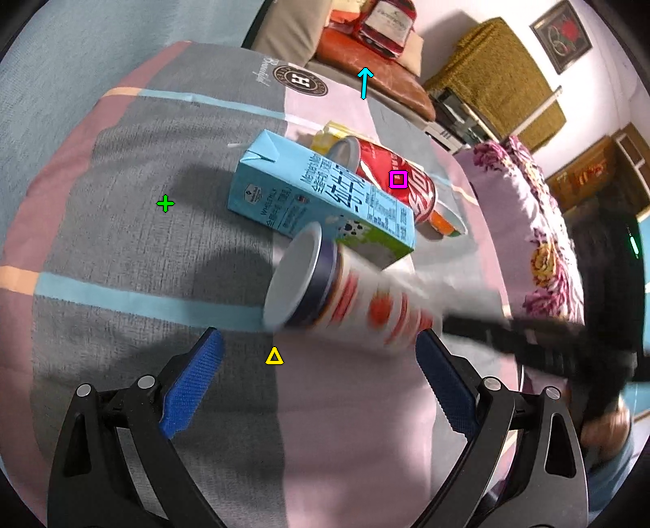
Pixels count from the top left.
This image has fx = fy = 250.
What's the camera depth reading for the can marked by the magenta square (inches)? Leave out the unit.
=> 7.4
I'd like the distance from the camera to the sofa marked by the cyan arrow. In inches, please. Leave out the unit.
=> 30.2
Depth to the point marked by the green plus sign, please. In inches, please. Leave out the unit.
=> 5.5
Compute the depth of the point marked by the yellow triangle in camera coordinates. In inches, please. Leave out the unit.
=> 5.4
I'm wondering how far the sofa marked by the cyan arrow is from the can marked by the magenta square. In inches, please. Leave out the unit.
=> 36.6
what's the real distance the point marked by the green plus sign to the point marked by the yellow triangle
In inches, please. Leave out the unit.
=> 4.7
